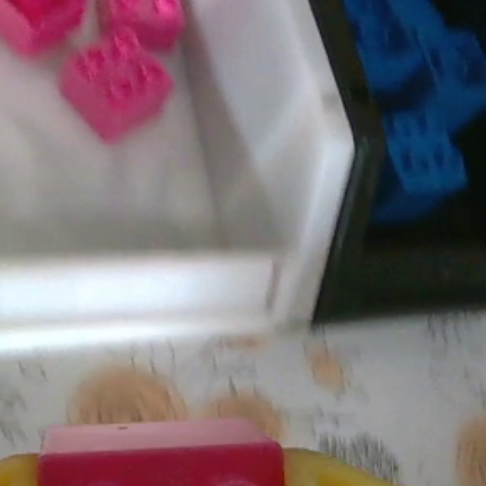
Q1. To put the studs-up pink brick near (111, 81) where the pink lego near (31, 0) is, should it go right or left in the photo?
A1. left

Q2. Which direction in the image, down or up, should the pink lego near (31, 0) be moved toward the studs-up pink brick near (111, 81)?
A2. down

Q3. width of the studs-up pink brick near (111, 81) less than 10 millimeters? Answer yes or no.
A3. no

